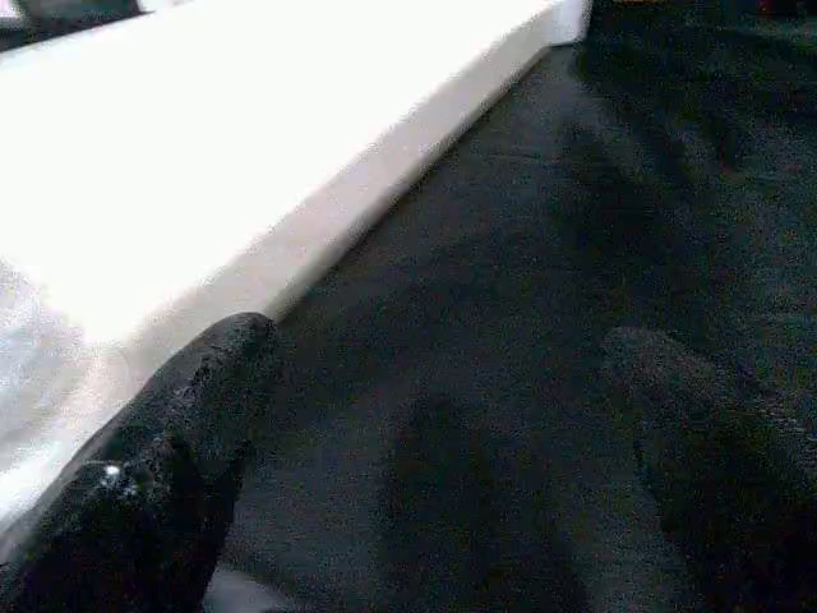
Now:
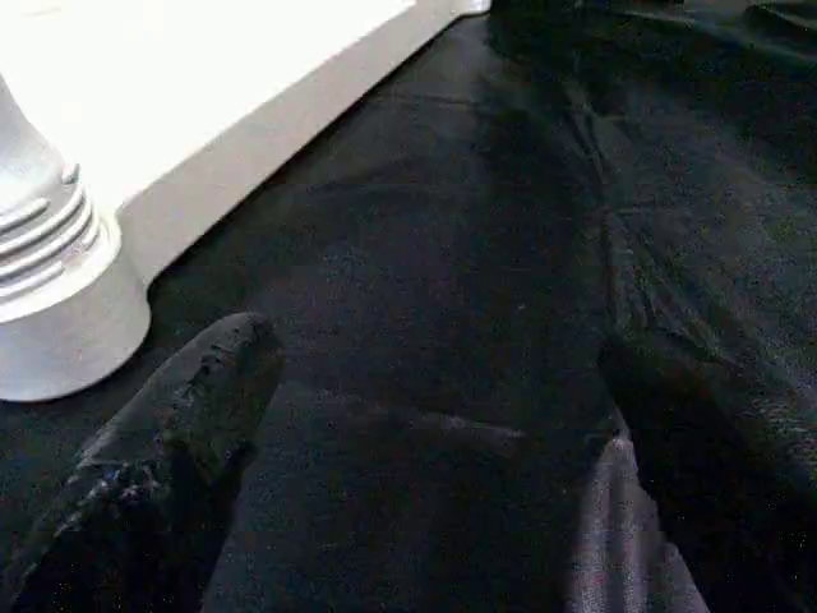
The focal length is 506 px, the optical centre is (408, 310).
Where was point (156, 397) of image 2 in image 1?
on the gripper
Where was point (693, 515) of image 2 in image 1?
on the gripper
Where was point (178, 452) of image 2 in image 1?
on the gripper
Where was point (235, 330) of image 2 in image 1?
on the gripper
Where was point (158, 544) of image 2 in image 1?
on the gripper
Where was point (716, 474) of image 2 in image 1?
on the gripper
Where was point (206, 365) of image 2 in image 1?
on the gripper
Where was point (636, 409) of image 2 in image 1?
on the gripper
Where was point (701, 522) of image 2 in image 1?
on the gripper
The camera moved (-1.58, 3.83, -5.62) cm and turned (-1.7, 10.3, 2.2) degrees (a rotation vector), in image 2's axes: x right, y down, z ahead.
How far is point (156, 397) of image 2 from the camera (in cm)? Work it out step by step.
Match in image 1: it moves with the camera, so can't triangulate
Estimated depth ~ 7.0 cm
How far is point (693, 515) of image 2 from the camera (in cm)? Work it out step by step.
Match in image 1: it moves with the camera, so can't triangulate
Estimated depth ~ 7.3 cm
